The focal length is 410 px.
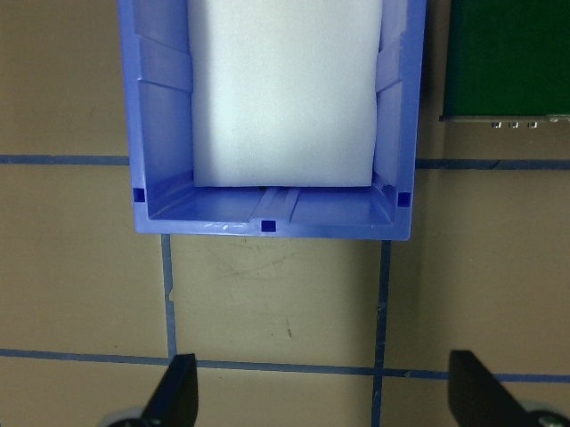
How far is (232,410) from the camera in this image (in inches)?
18.26

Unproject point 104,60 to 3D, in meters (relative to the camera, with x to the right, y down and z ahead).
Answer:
(-0.175, -0.145, 0.391)

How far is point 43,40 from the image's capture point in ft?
1.285

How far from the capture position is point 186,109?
13.90 inches

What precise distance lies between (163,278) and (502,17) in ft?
1.258

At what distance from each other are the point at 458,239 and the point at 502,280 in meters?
0.061

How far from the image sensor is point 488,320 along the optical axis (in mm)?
413

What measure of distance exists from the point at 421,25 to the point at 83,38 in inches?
12.26

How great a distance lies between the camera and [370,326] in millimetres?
426

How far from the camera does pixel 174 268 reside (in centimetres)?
43.2

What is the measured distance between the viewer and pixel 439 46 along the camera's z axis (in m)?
0.361

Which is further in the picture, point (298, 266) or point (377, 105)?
point (298, 266)

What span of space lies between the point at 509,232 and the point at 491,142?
0.088 metres

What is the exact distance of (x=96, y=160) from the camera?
0.413m

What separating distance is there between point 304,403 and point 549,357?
0.258 m

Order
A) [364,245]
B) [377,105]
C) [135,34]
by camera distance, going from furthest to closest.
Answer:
[364,245] → [377,105] → [135,34]

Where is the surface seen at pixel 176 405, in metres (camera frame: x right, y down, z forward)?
(-0.032, 0.054, 0.116)

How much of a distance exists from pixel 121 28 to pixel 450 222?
1.048ft

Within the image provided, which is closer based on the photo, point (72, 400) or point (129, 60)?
point (129, 60)

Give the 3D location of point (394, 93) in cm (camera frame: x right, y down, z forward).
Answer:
(7.3, -8.3, 28.5)

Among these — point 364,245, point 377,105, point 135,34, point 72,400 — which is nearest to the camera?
point 135,34

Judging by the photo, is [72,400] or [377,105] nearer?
[377,105]

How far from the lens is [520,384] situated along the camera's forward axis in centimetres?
42.6
